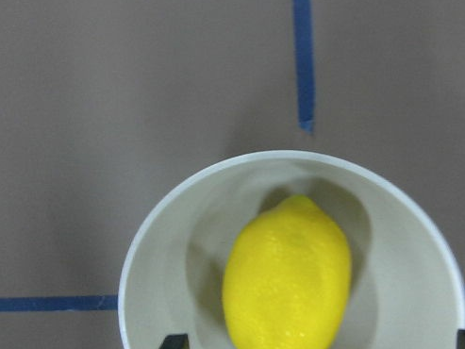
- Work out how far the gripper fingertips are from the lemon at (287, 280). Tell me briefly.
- The gap between the jaw tips and the lemon at (287, 280) is about 1.6 inches.
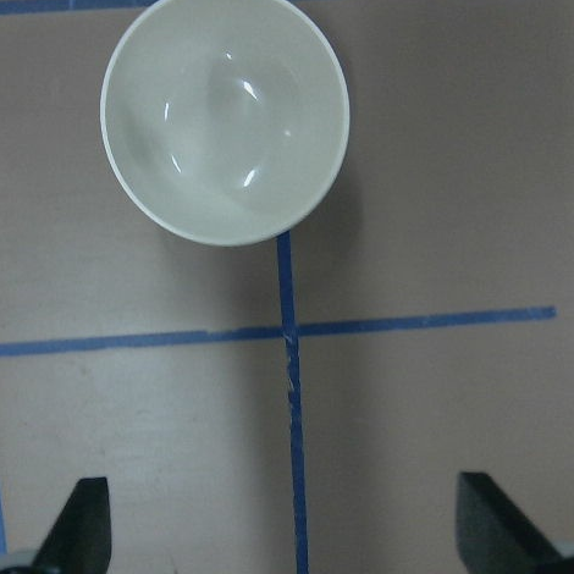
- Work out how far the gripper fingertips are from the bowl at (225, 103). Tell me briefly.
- The gap between the jaw tips and the bowl at (225, 103) is about 12.2 inches.
